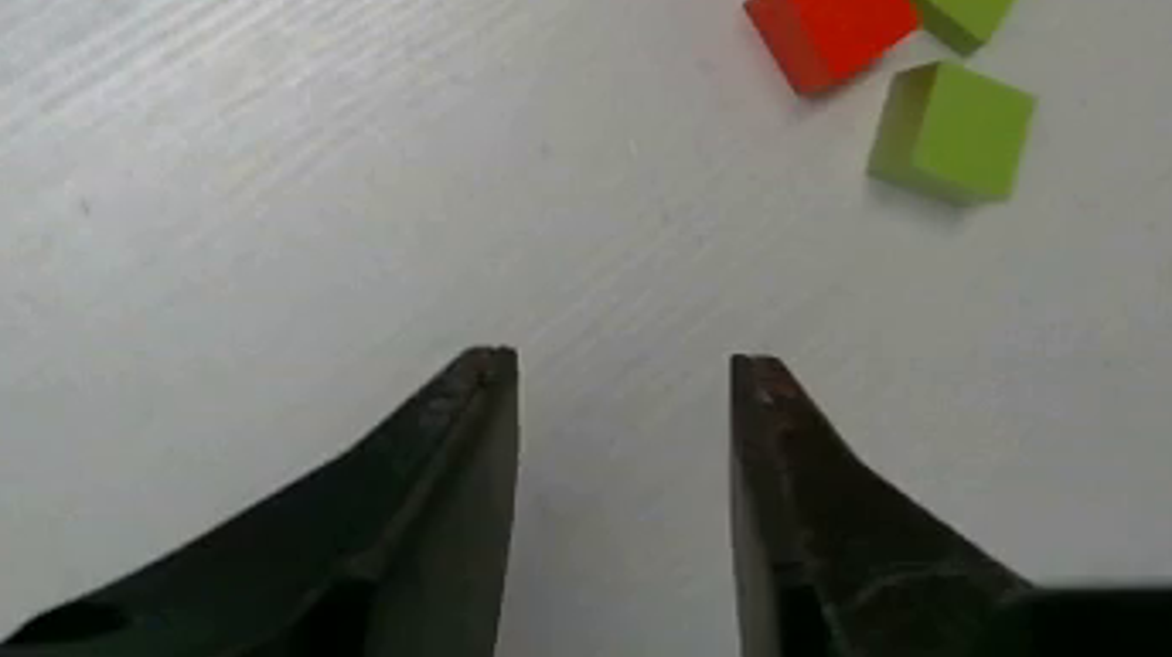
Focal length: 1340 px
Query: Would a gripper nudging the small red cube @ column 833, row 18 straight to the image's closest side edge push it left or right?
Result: right
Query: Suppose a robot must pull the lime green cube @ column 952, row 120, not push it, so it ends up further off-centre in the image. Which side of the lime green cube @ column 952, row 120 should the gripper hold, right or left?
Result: right
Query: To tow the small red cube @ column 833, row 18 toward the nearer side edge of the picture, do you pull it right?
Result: yes
